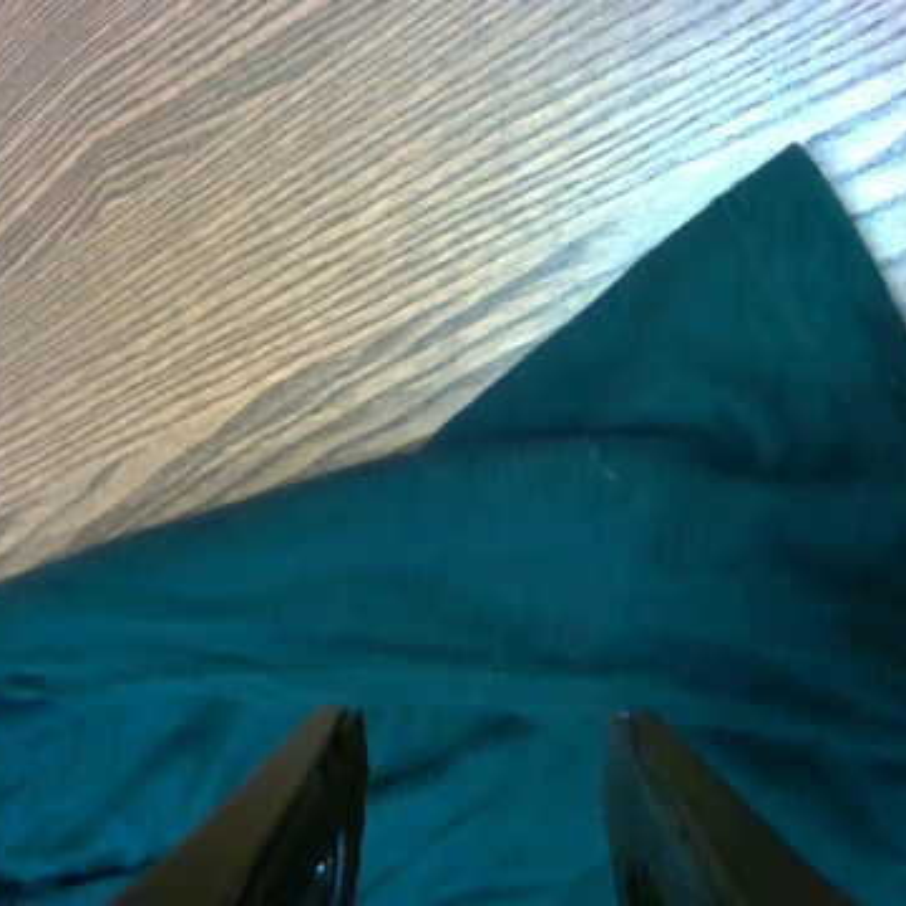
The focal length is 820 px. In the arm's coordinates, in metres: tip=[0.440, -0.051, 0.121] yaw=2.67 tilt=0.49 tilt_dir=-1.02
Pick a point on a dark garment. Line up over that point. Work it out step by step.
Dark garment: at (670, 539)
Going straight down, the gripper lands at: (682, 512)
Offset right in the picture ≈ -0.002 m
Offset up in the picture ≈ -0.008 m
Picture right, in the arm's axes = (cos(yaw), sin(yaw)) = (cos(2.67), sin(2.67)) = (-0.891, 0.454)
Picture up, in the arm's axes = (-sin(yaw), cos(yaw)) = (-0.454, -0.891)
Move = offset right × picture right + offset up × picture up = -0.002 × (-0.891, 0.454) + (-0.008) × (-0.454, -0.891) = (0.005, 0.006) m
Target = tip + move = (0.440, -0.051) + (0.005, 0.006) = (0.445, -0.045) m
Distance to move = √(0.005² + 0.006²) = 0.008 m
Lined up before the move (within 0.02 m)? 0.008 < 0.02, so yes
